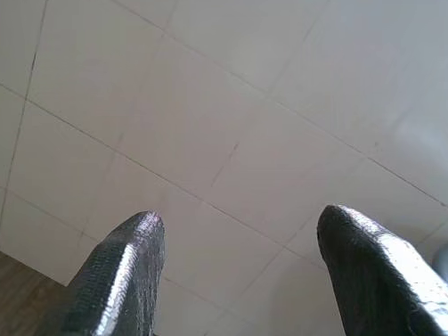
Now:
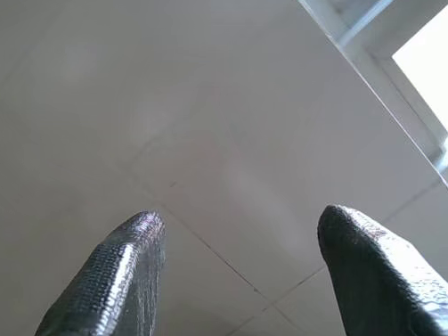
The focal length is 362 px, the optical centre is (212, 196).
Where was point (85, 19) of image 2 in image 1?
[305, 54]
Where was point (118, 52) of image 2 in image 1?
[329, 68]
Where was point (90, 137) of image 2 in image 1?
[312, 126]
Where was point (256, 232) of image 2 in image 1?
[439, 163]
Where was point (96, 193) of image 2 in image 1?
[319, 161]
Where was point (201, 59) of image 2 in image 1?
[388, 57]
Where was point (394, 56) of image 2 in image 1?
out of view
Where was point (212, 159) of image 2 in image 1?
[401, 121]
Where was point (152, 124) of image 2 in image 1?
[355, 108]
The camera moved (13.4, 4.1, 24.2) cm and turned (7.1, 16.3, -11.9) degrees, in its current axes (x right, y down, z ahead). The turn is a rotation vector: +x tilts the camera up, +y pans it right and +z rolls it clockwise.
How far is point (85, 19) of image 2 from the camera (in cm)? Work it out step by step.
Same point in image 1: (305, 54)
Lens distortion: small
Corrected for the turn = (305, 54) rotated by (-7.1, -16.3, 11.9) degrees = (220, 118)
Shift in x = 220 − 85 = 135 px
Pixels from centre = 220 − 212 = 8 px
Depth = (focal length × move right − pixels from centre × move ahead) ÷ shift = (362 × 13.4 − 8 × 24.2) ÷ 135 = (4850.8 − 193.6) ÷ 135 = 4657.2 ÷ 135 = 34.5 cm
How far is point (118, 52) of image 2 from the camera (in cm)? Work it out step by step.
Same point in image 1: (329, 68)
Lens distortion: small
Corrected for the turn = (329, 68) rotated by (-7.1, -16.3, 11.9) degrees = (238, 136)
Shift in x = 238 − 118 = 120 px
Pixels from centre = 238 − 212 = 26 px
Depth = (focal length × move right − pixels from centre × move ahead) ÷ shift = (362 × 13.4 − 26 × 24.2) ÷ 120 = (4850.8 − 629.2) ÷ 120 = 4221.6 ÷ 120 = 35.2 cm
